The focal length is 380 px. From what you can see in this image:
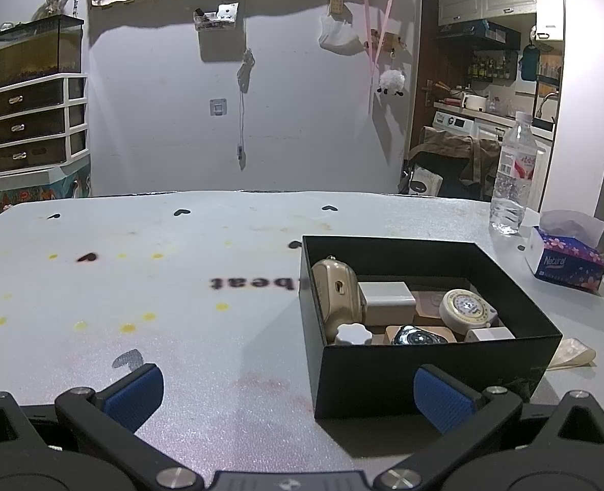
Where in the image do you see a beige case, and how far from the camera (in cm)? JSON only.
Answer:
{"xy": [336, 300], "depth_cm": 31.4}

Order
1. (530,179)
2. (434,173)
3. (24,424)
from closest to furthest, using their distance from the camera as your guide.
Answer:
1. (24,424)
2. (530,179)
3. (434,173)

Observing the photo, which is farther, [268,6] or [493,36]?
[493,36]

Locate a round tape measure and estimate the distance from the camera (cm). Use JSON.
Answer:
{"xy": [466, 310], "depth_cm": 33.4}

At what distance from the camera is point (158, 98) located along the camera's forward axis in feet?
3.77

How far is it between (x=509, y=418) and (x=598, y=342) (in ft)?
1.34

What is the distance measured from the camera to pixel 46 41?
2.725ft

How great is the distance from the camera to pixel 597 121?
1.37 meters

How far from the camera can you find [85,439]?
6.6 cm

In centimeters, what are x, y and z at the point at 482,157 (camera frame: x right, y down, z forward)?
(65.2, -32.9, 124.7)

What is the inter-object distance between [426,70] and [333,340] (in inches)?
136.52

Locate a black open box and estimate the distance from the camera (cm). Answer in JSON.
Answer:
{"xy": [364, 379], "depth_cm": 23.6}

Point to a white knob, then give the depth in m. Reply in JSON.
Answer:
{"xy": [353, 334], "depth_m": 0.286}

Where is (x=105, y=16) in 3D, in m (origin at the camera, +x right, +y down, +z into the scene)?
(-0.645, -0.792, 0.984)

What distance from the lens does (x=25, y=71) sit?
85.4 centimetres

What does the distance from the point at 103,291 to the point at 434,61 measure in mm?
3530

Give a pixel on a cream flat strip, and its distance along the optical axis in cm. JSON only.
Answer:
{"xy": [573, 353], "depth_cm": 31.0}

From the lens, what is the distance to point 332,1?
1.07m

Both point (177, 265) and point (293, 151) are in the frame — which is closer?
point (177, 265)

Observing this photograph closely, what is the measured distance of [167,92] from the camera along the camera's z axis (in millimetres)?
1146

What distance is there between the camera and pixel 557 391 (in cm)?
27.4

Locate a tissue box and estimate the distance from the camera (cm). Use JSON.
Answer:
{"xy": [568, 264], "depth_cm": 45.0}

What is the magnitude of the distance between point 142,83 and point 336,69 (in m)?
0.65
